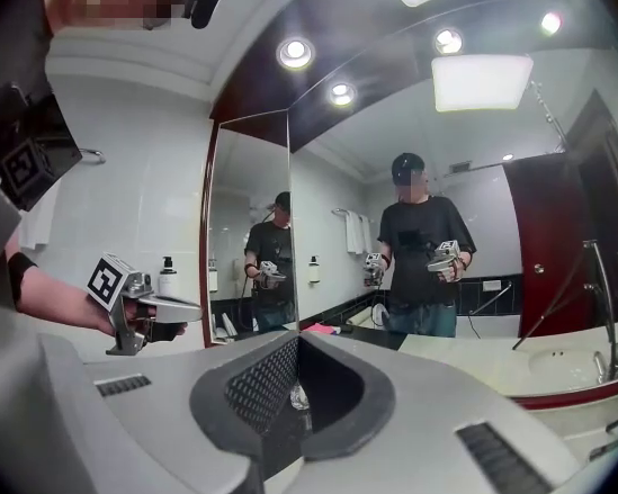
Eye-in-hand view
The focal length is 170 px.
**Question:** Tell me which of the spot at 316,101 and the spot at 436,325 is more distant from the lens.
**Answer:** the spot at 436,325

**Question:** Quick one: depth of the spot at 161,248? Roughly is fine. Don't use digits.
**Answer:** five hundred five millimetres

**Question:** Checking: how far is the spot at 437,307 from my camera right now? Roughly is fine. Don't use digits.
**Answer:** seven hundred sixty-nine millimetres

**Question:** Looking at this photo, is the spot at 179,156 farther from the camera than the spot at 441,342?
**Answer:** no

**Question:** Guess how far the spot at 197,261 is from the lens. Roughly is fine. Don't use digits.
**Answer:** six hundred three millimetres

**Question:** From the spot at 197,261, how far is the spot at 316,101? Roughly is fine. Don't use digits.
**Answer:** eight hundred eighty-seven millimetres

